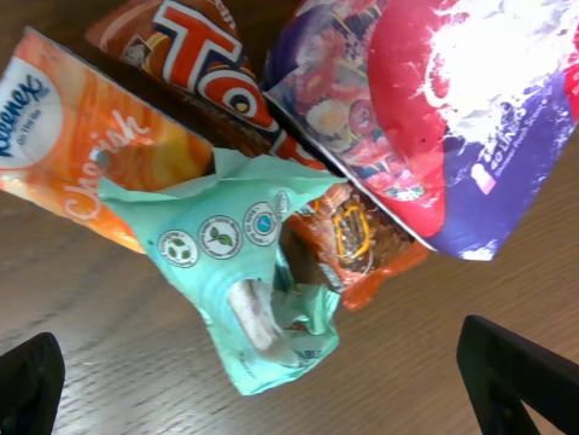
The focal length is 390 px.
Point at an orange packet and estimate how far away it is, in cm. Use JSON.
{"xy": [58, 115], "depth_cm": 13.1}
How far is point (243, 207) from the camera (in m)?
0.13
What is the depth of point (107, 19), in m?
0.14
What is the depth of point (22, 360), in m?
0.08
